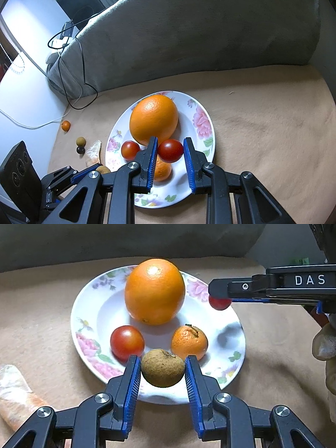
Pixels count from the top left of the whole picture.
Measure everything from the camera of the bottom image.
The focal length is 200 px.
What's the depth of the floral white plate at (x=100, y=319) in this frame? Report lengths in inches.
7.6 inches
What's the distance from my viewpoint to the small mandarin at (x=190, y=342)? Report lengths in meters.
0.178 meters
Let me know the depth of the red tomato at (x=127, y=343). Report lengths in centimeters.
16.6 centimeters
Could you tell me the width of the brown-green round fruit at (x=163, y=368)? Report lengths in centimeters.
2.7 centimeters
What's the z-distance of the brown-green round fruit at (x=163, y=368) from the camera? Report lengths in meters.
0.109 meters
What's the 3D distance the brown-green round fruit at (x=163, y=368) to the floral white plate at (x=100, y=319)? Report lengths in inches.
4.3 inches
